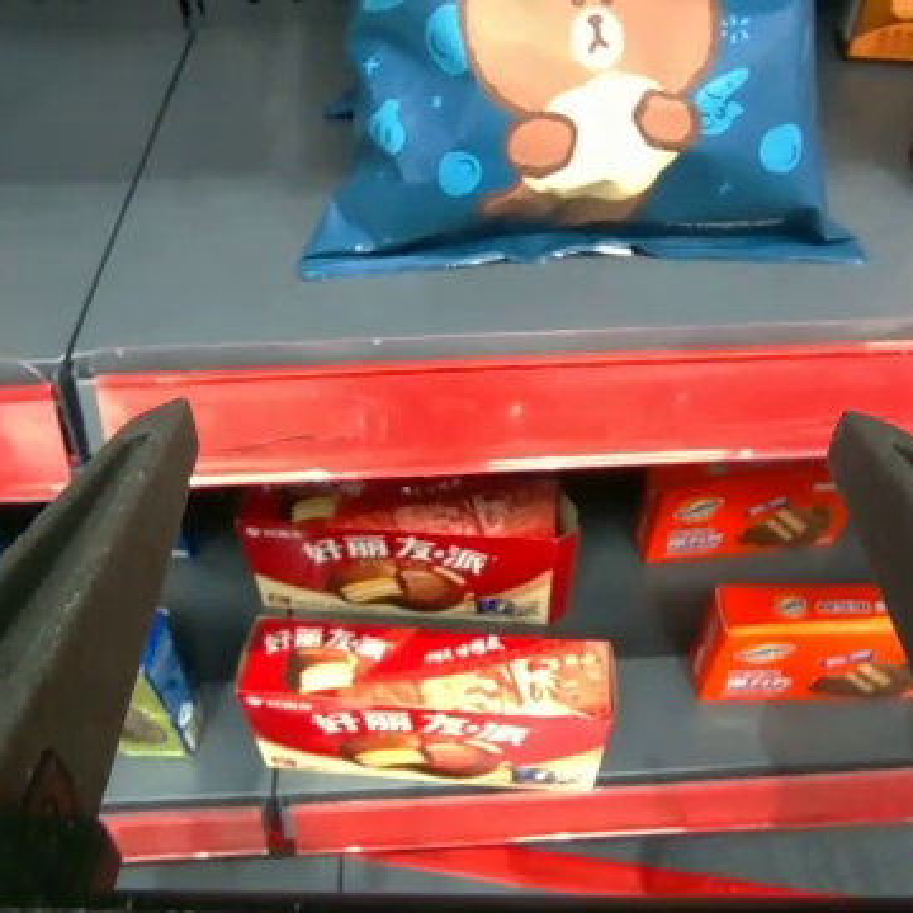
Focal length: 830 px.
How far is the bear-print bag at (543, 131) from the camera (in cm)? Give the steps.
Physical size ≈ 14.8 cm
Edge pixels: (356, 138), (815, 123)
Size in pixels = √((815 − 356)² + (138 − 123)²) = 459 px
Distance from the camera = focal length × physical size / size in pixels = 830 × 14.8 / 459 = 26.8 cm
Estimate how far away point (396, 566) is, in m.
0.599
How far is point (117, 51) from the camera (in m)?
0.407
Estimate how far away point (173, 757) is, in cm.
57.2
